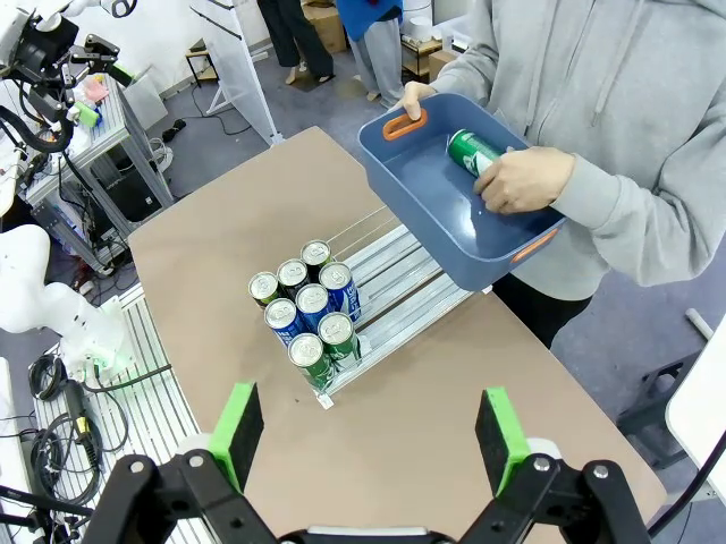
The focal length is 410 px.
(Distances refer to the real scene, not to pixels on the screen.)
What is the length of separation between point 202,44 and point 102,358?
2.837 meters

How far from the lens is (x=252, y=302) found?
2.629ft

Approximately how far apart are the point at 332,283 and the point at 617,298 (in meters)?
1.569

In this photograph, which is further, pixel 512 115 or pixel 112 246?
pixel 112 246

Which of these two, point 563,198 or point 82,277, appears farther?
point 82,277

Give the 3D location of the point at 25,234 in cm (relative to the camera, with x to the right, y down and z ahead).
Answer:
(-70.6, -10.2, 64.4)

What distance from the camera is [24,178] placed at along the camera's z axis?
4.561 feet

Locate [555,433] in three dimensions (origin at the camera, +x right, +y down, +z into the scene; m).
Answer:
(0.324, 0.254, 0.600)

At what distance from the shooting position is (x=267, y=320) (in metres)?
0.614

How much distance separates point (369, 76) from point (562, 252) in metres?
2.095

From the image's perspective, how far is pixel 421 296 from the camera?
0.756 metres

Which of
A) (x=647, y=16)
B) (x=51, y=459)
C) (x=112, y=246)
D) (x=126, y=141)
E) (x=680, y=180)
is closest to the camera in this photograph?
(x=647, y=16)

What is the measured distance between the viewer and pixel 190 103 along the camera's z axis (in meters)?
2.809

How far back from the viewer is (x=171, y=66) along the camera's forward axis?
8.989ft

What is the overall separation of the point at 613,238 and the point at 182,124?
2909 mm

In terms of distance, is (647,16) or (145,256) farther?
(145,256)

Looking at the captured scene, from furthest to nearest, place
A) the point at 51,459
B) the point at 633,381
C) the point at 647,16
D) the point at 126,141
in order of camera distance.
the point at 126,141
the point at 633,381
the point at 51,459
the point at 647,16

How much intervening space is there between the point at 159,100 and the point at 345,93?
142.0 cm

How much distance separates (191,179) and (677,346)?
2793 millimetres

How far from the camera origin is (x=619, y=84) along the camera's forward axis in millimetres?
388

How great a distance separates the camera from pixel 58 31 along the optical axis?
319 millimetres

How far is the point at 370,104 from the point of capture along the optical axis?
2.475m

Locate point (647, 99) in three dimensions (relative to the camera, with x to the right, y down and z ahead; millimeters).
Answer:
(343, -221, 371)
